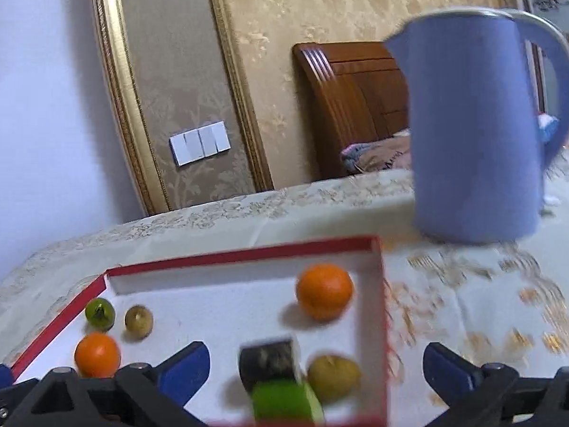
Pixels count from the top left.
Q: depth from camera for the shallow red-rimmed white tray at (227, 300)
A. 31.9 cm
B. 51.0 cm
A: A
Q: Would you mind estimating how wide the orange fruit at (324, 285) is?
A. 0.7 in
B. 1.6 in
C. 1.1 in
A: B
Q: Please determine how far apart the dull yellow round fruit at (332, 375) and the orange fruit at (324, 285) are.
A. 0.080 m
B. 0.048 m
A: A
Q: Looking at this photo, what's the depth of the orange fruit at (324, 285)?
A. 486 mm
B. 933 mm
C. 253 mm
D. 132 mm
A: C
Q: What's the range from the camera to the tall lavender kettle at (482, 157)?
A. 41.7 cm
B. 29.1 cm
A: B
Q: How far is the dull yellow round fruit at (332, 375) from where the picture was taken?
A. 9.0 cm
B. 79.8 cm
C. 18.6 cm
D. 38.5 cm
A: C
